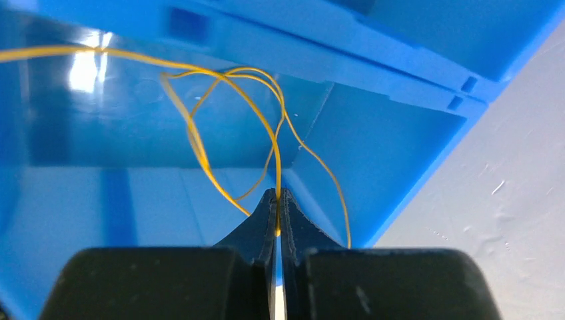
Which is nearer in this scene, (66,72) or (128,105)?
(66,72)

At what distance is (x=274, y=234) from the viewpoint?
9.0 cm

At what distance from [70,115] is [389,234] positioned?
0.27 m

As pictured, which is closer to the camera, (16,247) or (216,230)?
(16,247)

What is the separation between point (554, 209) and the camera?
0.19m

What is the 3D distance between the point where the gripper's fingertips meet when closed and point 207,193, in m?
0.09

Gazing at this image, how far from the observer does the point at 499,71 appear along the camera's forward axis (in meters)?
0.15

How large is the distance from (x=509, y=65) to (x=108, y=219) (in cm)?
23.9

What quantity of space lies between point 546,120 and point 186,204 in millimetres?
256

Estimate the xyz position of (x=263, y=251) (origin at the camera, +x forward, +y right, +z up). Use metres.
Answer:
(0.072, -0.004, -0.023)

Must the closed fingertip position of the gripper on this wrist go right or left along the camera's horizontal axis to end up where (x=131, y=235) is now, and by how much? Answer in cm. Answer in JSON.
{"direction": "left", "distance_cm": 8.7}

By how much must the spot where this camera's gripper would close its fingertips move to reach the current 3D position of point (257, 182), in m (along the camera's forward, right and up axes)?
(0.105, -0.019, -0.002)

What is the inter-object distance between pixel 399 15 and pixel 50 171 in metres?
0.25

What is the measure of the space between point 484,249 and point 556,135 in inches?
3.69

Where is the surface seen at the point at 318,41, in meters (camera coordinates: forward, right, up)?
(0.085, 0.011, 0.035)

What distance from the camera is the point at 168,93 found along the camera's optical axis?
0.19 m

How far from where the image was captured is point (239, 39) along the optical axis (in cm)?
7.4

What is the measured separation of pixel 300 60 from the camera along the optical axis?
0.09 metres

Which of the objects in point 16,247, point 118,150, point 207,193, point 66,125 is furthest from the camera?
point 207,193

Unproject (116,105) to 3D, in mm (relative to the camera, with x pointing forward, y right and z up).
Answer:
(179, -103, 35)

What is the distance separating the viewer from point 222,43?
73mm

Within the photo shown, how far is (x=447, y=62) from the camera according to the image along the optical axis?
0.395ft

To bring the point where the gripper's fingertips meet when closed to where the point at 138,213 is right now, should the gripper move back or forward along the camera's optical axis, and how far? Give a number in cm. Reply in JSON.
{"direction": "forward", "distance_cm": 3.2}

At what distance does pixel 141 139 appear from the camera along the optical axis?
0.20 meters

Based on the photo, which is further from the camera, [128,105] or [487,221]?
[487,221]

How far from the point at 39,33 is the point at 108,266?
0.539 feet

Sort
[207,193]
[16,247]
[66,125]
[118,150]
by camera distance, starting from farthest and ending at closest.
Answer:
1. [207,193]
2. [118,150]
3. [66,125]
4. [16,247]
